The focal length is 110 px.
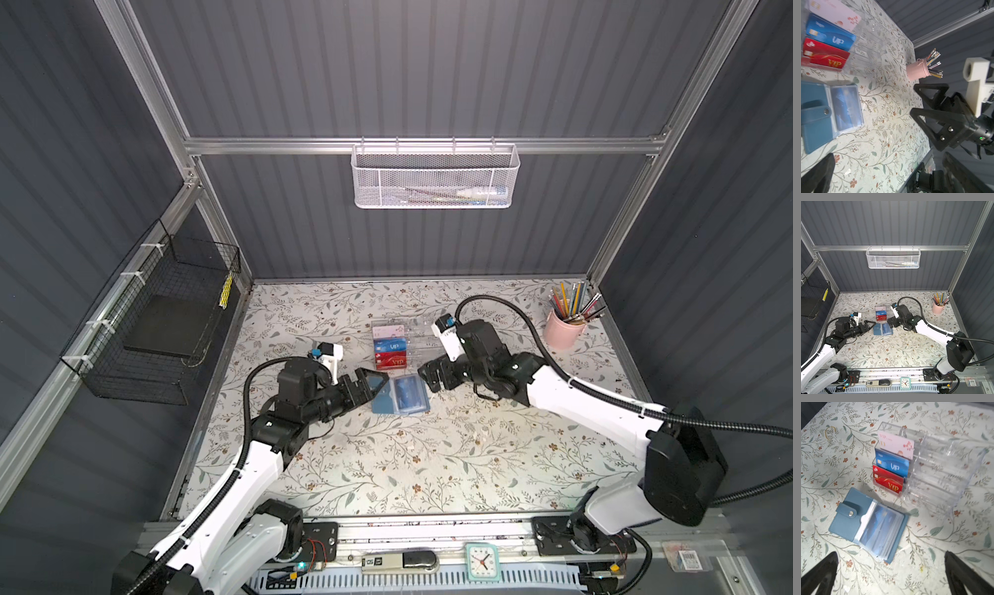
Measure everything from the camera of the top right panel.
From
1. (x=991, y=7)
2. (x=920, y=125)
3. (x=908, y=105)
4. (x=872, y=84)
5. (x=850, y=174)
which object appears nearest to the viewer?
(x=920, y=125)

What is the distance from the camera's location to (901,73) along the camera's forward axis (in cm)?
55.8

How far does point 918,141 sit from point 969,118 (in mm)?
469

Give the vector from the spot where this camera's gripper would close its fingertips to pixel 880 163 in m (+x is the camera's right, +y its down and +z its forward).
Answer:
(-0.043, 0.141, 0.237)

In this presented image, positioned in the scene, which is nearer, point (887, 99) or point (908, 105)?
point (887, 99)

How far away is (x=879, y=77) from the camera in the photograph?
39.9cm

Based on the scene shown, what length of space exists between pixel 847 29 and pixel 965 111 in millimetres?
272

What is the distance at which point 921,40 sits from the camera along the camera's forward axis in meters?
0.83

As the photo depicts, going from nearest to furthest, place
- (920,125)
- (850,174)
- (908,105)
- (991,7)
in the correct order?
1. (920,125)
2. (850,174)
3. (908,105)
4. (991,7)

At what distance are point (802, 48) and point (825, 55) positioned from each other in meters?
0.04

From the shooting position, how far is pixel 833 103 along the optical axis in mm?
214

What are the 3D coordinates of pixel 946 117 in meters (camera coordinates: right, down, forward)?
(0.073, 0.029, 0.170)

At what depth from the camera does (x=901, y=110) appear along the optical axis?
0.50m

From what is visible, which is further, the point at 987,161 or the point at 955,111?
the point at 987,161

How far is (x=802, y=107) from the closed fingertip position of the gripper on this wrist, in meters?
0.14

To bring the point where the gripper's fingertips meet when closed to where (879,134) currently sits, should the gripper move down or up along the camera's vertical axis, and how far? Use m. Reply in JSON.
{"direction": "down", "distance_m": 0.065}

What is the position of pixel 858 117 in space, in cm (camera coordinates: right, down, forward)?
(-9.4, 4.7, 25.0)

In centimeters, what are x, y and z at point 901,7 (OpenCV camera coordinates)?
(1.8, -42.9, 56.5)

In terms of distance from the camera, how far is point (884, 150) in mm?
352

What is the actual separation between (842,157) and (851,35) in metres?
0.25

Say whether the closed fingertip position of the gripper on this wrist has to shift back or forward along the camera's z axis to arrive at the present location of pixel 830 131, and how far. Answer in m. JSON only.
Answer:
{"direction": "forward", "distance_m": 0.103}

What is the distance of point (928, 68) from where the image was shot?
623 mm

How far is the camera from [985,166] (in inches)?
25.32

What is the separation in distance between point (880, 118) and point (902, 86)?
0.768 ft

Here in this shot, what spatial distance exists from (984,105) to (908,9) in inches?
23.40

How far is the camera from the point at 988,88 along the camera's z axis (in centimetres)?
18.4

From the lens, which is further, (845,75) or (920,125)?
(845,75)
